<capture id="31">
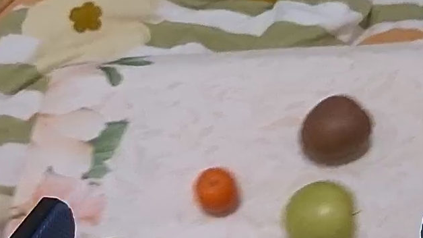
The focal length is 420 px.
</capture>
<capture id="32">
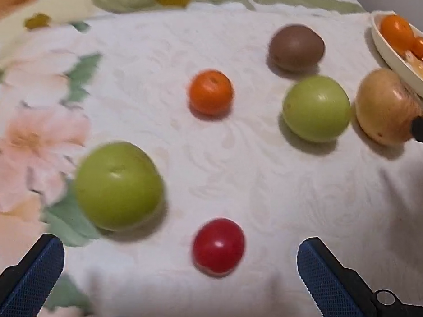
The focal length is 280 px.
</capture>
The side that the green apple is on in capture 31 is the right.
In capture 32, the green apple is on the left.
